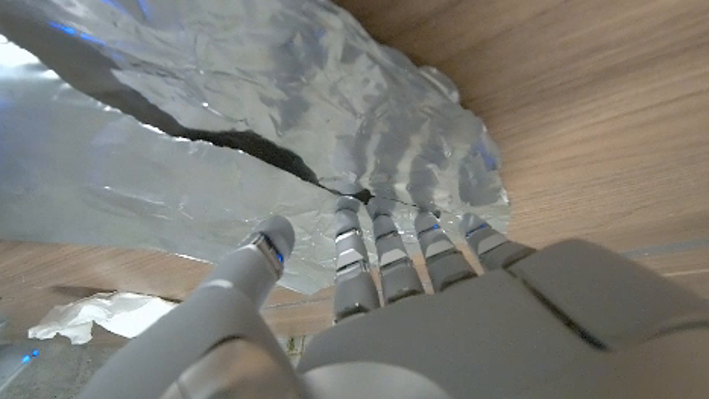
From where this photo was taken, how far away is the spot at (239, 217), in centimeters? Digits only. 17.7
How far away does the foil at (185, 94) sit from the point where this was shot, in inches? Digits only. 4.6
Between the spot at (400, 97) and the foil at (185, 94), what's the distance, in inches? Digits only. 2.9
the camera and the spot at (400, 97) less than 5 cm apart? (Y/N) N
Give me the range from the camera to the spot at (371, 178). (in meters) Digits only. 0.146
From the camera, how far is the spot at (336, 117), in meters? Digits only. 0.122
